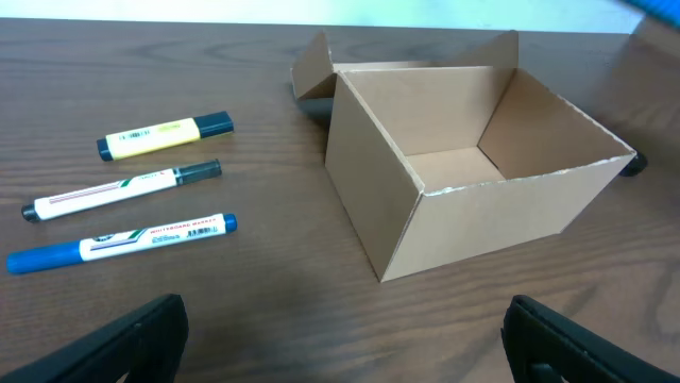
[request] gripper has to go left to reach the blue marker at column 57, row 255? Reply YES or NO.
[reply] YES
[request] Before grasping the white marker at column 48, row 207, does the gripper need to go left? Reply YES or NO.
[reply] YES
[request] I want to know the distance between the gripper fingertips and the yellow highlighter at column 138, row 142. Give it in inches. Reply in plain English.
[reply] Estimated at 11.3 inches.
[request] How much do the fingers need to go left or right to get in line with the box at column 471, row 161? Give it in inches. Reply in plain English.
[reply] My estimate is 5.6 inches to the right.
[request] gripper pushed 15 inches where it points... still short of the box at column 471, row 161? Reply YES or NO.
[reply] NO
[request] What is the projected distance from the fingertips to the blue marker at column 57, row 255 along the approach direction? Give it in inches. Reply in plain English.
[reply] 4.3 inches.
[request] Is the white marker at column 48, row 207 beyond where the jaws end up after a 14 inches advance along their pointing direction? Reply YES or NO.
[reply] NO
